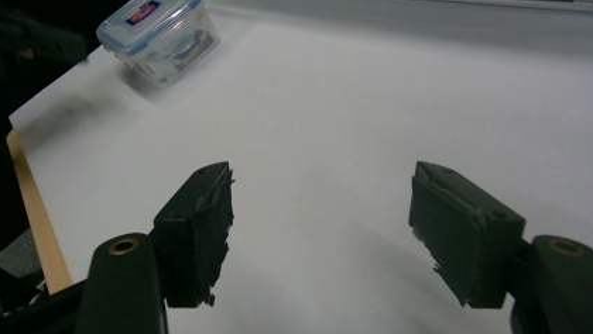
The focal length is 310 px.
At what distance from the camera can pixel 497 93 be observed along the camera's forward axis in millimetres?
169

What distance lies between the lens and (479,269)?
70 millimetres

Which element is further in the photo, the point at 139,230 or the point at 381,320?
the point at 139,230

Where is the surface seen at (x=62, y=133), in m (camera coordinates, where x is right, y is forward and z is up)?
(-0.254, 0.330, 0.037)

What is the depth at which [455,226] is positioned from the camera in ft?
0.252

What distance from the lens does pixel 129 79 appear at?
0.343m

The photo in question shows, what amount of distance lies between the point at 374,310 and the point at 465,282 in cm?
7.0

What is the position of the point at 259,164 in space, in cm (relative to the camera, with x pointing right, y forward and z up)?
(-2.5, 20.6, 0.2)

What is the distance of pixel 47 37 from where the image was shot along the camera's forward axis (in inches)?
10.51

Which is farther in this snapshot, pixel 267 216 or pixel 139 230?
pixel 139 230

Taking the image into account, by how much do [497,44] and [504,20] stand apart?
0.87 inches

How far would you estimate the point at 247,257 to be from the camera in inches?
6.75

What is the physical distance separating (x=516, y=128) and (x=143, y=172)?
252 millimetres

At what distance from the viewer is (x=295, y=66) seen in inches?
9.82

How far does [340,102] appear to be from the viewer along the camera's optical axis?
0.210m

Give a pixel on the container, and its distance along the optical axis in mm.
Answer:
(158, 34), 271 mm

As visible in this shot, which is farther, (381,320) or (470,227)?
(381,320)

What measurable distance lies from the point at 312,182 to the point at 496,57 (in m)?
0.134
